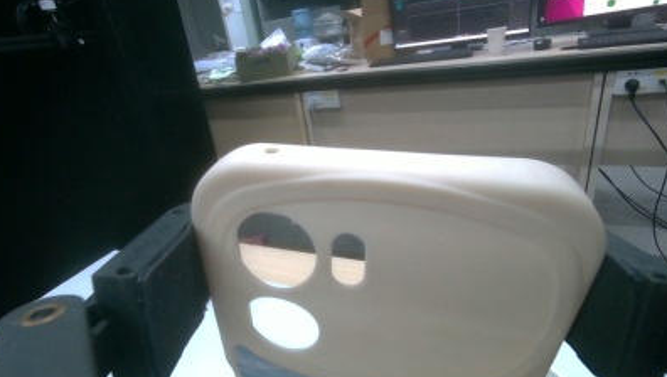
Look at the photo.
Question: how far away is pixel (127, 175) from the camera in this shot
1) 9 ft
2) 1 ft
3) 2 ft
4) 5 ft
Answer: 4

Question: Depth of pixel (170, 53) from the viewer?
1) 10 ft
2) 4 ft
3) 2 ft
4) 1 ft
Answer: 2

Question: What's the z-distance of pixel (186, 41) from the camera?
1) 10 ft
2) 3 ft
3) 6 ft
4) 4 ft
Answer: 4

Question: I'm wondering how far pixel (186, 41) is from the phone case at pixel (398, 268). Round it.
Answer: 5 ft.

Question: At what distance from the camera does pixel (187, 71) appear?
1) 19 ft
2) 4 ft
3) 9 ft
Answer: 2

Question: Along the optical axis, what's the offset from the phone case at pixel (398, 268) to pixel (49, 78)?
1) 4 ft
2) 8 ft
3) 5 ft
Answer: 1

